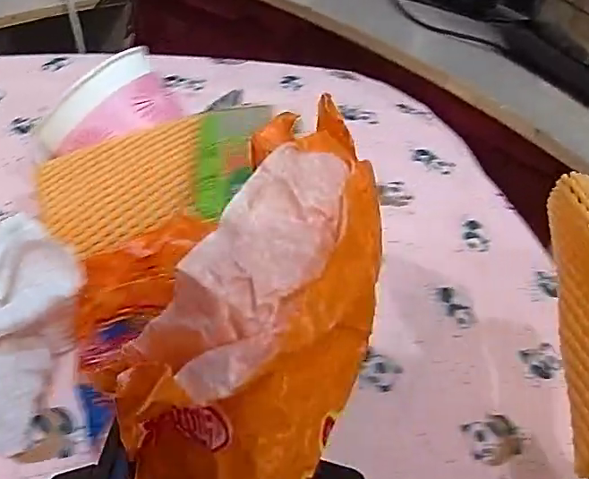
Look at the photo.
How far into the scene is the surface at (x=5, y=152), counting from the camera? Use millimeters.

Depth: 340 mm.

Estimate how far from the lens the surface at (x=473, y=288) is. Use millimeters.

Looks like 346 mm.

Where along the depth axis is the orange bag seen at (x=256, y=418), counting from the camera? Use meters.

It's roughly 0.079 m from the lens.

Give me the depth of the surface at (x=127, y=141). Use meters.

The camera is 0.280 m from the surface at (x=127, y=141).

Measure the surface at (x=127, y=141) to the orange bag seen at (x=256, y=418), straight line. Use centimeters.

Best guess: 23.2 cm.

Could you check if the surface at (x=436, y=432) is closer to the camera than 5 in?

no

